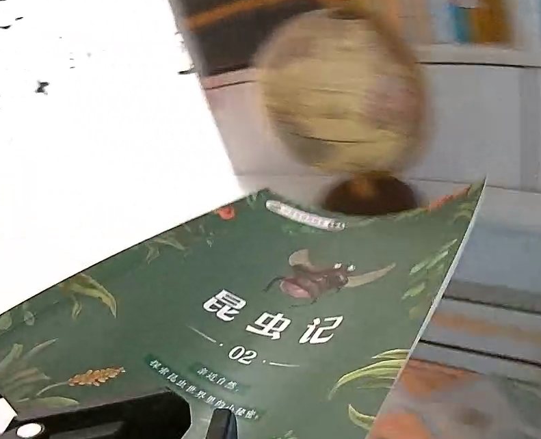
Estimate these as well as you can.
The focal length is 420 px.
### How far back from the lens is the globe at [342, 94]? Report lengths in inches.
14.8in.

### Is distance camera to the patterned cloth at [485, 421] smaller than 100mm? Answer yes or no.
No.

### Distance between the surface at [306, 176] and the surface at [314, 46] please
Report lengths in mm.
314mm.

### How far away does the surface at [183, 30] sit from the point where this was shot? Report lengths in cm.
64.7cm.

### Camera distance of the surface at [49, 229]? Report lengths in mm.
1555mm.

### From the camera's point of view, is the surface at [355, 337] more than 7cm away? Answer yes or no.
Yes.

